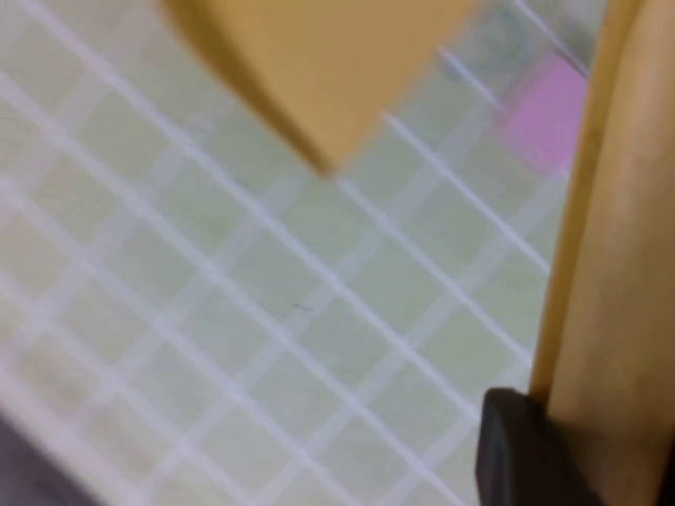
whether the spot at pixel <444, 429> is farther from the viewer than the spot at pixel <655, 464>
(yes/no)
yes
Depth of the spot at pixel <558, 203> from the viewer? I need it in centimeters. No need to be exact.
31cm
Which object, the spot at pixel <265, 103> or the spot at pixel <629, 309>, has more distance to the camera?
the spot at pixel <265, 103>
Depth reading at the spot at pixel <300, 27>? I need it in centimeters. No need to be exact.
30cm
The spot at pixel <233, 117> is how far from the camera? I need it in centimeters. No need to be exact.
30cm
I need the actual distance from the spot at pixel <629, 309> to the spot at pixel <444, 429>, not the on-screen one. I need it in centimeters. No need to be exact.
25cm
